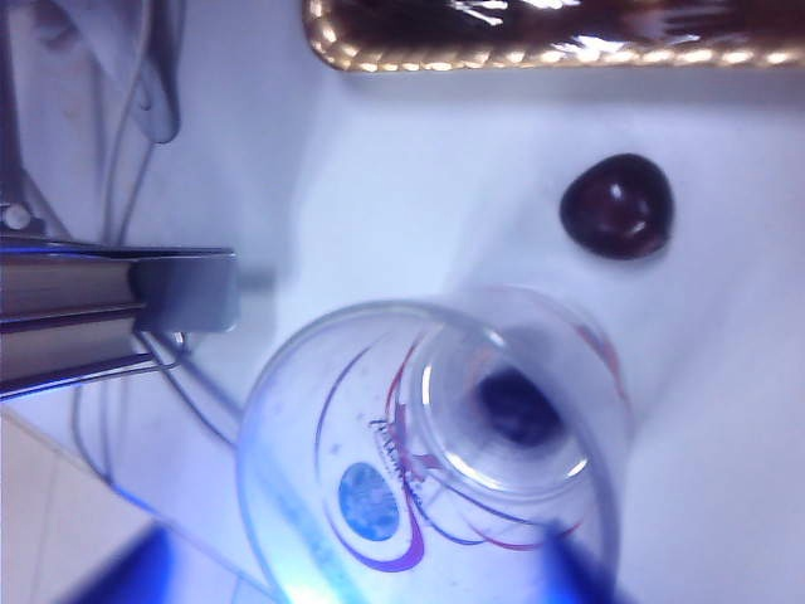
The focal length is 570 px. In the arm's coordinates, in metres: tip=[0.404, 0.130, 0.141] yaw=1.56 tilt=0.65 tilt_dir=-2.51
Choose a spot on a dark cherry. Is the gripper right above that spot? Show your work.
Dark cherry: at (518, 408)
Spot straight below the gripper: (514, 404)
Gap right in the image ≈ 0.001 m
Gap up in the image ≈ -0.001 m
Image right, in the arm's axes = (cos(yaw), sin(yaw)) = (cos(1.56), sin(1.56)) = (0.011, 1.000)
Image up, in the arm's axes = (-sin(yaw), cos(yaw)) = (-1.000, 0.011)
Move = gap right · image right + gap up · image up = 0.001 · (0.011, 1.000) + (-0.001) · (-1.000, 0.011) = (0.001, 0.001) m
New position = tip + move = (0.404, 0.130) + (0.001, 0.001) = (0.405, 0.131) m
Distance to move = √(0.001² + 0.001²) = 0.001 m
Lined up (within 0.02 m)? 0.001 < 0.02, so yes
